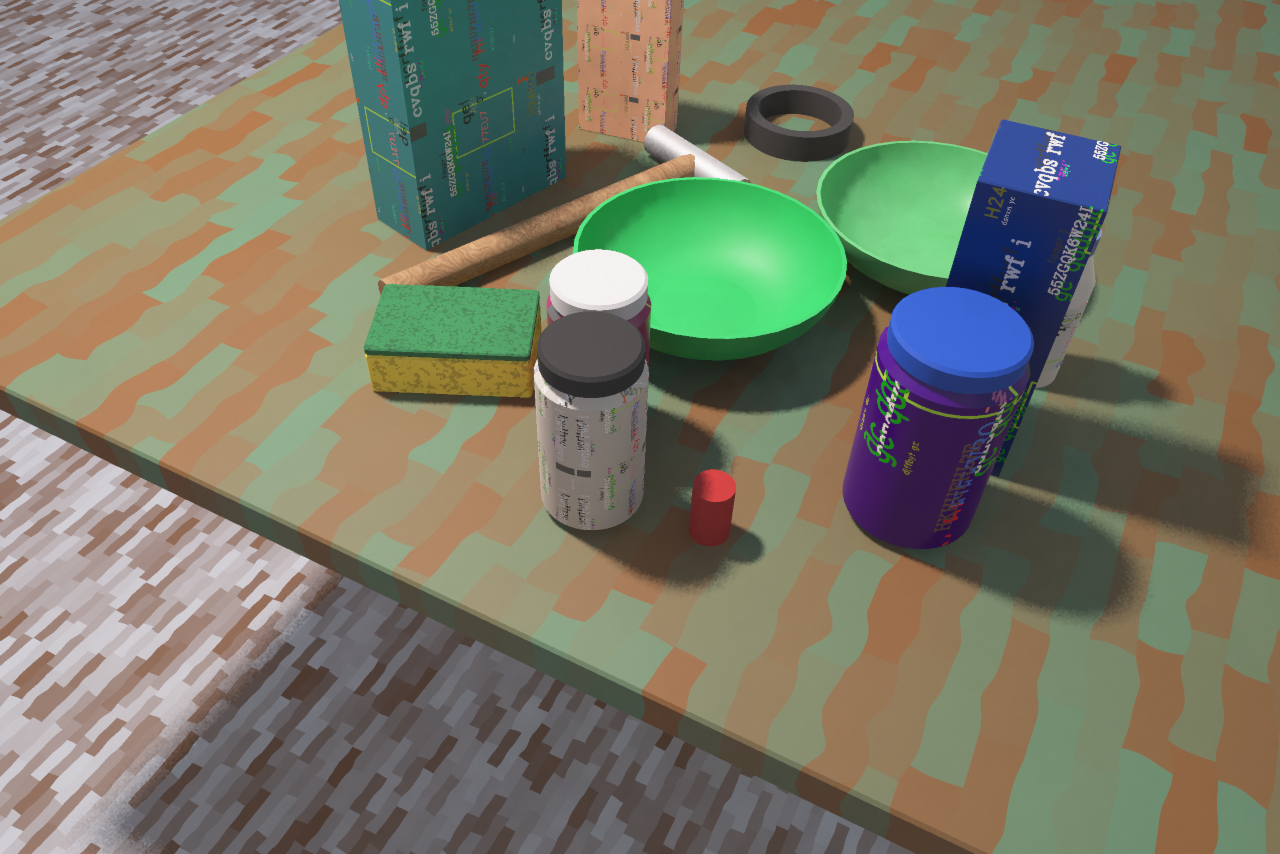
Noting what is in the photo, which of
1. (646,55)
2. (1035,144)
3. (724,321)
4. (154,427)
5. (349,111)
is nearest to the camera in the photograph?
(1035,144)

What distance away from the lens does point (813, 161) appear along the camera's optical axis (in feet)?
3.010

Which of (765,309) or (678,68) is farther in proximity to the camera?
(678,68)

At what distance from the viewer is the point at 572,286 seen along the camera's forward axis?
1.917 ft

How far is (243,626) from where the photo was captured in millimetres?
1338

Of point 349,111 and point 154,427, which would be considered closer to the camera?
point 154,427

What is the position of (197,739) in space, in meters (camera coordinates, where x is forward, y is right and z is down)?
(1.225, -0.528, 0.373)

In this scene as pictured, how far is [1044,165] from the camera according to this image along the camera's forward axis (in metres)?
0.541

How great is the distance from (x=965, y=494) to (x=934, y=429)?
0.059 metres

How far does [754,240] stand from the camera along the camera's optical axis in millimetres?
793

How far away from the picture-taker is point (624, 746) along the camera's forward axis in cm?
123.4

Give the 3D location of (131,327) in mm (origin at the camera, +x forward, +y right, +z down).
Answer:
(731, -362, -71)

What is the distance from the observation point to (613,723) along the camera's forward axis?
49.42 inches

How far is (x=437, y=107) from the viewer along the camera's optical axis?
740 millimetres

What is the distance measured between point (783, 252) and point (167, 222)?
1.609 ft

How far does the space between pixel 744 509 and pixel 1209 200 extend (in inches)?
22.09

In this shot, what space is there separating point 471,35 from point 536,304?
20.3 cm
